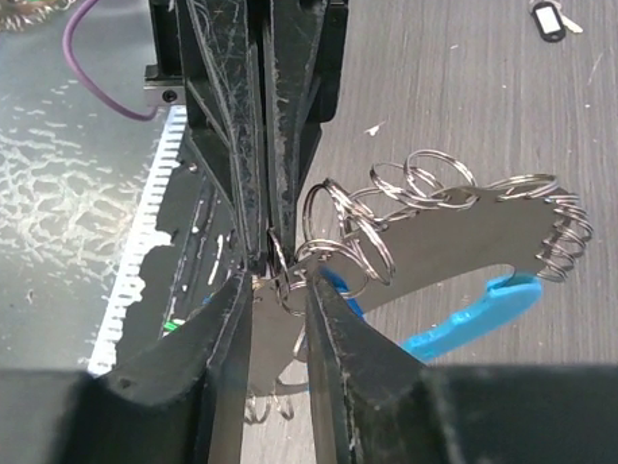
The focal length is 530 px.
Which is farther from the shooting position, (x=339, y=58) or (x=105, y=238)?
(x=105, y=238)

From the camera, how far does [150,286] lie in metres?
0.503

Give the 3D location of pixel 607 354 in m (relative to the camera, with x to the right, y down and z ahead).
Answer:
(0.217, 0.089, 0.393)

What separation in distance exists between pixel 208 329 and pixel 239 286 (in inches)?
1.29

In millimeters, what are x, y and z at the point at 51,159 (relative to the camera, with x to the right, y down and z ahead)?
(-300, -84, 602)

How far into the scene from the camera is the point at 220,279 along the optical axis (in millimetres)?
490

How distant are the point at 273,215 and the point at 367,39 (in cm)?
46.0

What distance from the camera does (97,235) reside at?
0.542 metres

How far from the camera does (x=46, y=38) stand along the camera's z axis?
27.39 inches

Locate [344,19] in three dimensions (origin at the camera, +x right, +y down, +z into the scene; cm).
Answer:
(1.3, -7.8, 19.3)

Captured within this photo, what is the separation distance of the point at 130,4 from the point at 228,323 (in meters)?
0.696

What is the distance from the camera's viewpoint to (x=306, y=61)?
159 mm

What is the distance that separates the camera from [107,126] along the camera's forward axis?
60.2cm

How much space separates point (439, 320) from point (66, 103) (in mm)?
506

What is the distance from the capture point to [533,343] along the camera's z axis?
0.408 meters

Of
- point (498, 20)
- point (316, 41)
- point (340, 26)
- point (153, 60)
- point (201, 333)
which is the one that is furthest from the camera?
point (153, 60)

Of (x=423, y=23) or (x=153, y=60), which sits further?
(x=153, y=60)

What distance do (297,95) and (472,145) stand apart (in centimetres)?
36.4

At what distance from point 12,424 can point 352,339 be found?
0.070 metres

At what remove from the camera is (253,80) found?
0.514 feet

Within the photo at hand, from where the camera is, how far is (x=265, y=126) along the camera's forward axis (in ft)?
0.535

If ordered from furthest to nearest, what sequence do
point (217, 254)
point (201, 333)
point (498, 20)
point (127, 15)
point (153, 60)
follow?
point (127, 15)
point (153, 60)
point (498, 20)
point (217, 254)
point (201, 333)

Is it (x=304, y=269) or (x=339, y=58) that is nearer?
(x=304, y=269)
